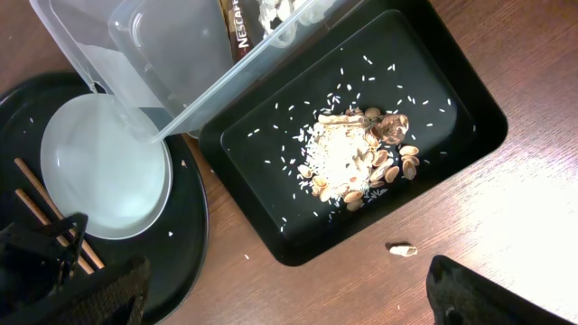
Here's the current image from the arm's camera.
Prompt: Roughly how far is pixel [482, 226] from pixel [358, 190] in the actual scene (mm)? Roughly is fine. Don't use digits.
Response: one hundred forty-three millimetres

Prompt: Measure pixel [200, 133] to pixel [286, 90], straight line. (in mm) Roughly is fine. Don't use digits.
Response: one hundred twelve millimetres

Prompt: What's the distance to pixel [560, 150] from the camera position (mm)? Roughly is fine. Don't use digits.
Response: three hundred four millimetres

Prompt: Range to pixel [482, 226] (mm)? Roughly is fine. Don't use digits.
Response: three hundred twenty-six millimetres

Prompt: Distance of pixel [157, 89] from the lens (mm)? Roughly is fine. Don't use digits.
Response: three hundred forty-seven millimetres

